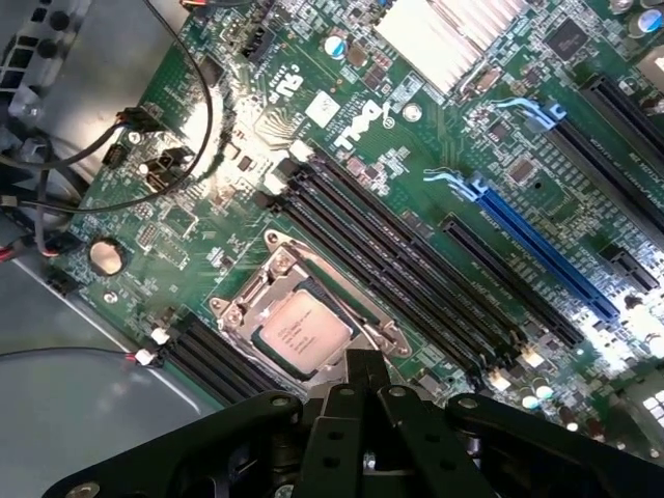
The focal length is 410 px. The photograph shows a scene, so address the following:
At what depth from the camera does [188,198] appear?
22.1cm

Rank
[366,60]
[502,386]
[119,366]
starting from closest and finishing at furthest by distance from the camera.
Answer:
[366,60] < [502,386] < [119,366]

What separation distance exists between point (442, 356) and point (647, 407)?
0.099 m

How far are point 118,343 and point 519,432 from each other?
24.0 centimetres

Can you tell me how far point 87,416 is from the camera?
0.692ft

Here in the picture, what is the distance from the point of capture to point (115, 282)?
0.247 meters

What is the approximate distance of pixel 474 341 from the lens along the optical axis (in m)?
0.213

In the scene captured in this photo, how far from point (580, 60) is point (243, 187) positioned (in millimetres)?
163

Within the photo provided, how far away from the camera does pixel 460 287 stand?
20.4cm

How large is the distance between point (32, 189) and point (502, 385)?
296 mm

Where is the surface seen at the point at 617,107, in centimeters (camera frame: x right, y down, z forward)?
(11.8, -6.0, 16.7)

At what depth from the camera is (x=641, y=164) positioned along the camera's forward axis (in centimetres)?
17.7

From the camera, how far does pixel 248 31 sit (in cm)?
18.7

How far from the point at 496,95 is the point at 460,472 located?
15.9 centimetres

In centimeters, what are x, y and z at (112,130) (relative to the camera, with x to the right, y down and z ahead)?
(-10.0, -5.7, 18.5)

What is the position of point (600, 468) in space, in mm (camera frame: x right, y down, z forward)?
(51, 41, 77)

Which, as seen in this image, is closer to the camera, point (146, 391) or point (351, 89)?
point (351, 89)

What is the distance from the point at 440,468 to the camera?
7.5 centimetres

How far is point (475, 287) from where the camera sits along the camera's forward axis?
20.8 cm

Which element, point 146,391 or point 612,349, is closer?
point 612,349

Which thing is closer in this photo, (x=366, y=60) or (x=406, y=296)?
(x=366, y=60)

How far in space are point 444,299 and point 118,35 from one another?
0.720ft

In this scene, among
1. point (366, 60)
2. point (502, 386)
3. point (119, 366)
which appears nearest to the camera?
point (366, 60)
